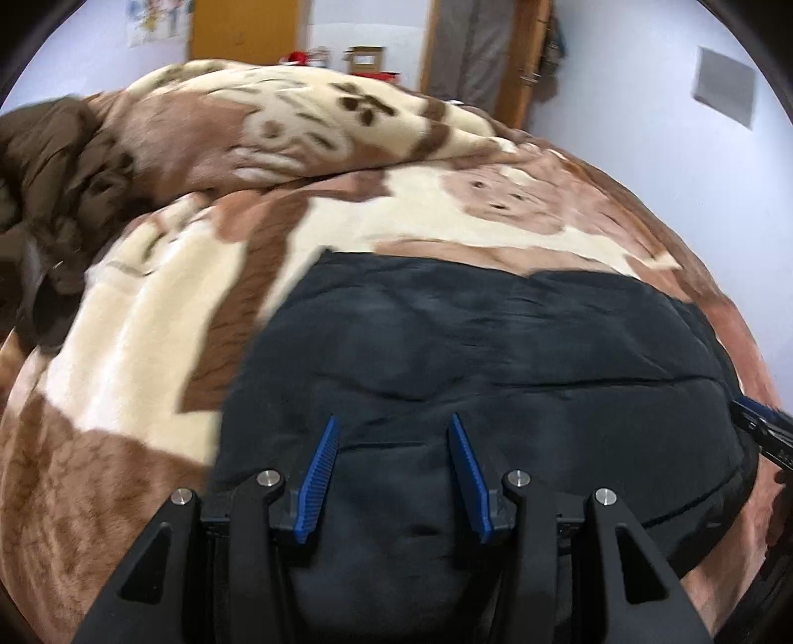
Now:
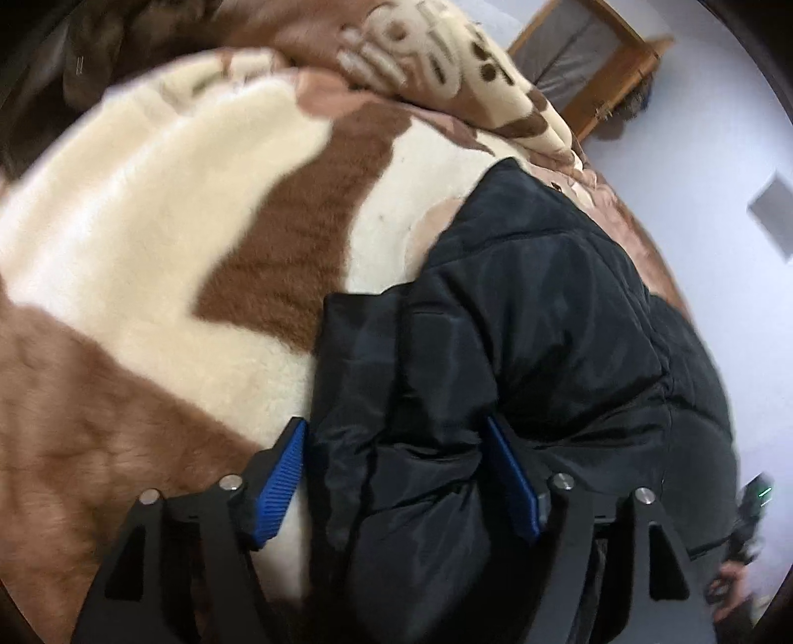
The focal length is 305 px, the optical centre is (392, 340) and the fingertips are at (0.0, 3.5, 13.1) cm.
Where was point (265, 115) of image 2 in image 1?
[192, 264]
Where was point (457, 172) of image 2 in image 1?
[348, 235]
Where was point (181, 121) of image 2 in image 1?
[144, 289]
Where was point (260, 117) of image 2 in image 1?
[189, 267]
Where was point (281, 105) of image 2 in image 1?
[202, 248]
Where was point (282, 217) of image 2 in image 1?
[217, 338]
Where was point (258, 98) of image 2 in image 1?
[183, 252]
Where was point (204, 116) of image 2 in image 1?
[155, 281]
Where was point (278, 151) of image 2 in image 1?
[210, 287]
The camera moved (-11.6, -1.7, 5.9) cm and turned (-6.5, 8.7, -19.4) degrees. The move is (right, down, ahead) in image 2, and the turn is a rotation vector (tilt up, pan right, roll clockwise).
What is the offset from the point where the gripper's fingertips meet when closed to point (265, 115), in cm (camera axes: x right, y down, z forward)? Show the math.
Same point in image 1: (192, 264)
Lens distortion: too large to triangulate
Depth by eye ≈ 17.8 cm
Right of the camera ≈ -10.1 cm
Down from the camera ≈ -17.9 cm
From the fingertips = (right, down, depth) - fingertips = (-10.1, -17.9, 17.8) - (0.0, 3.5, 13.1) = (-10.1, -21.4, 4.7) cm
Between the fingers? no
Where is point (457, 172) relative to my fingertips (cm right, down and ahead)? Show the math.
Same point in image 1: (348, 235)
Lens distortion: too large to triangulate
Depth by eye ≈ 26.8 cm
Right of the camera ≈ 6.5 cm
Down from the camera ≈ -16.8 cm
From the fingertips = (right, down, depth) - fingertips = (6.5, -16.8, 26.8) - (0.0, 3.5, 13.1) = (6.5, -20.3, 13.7) cm
Between the fingers? no
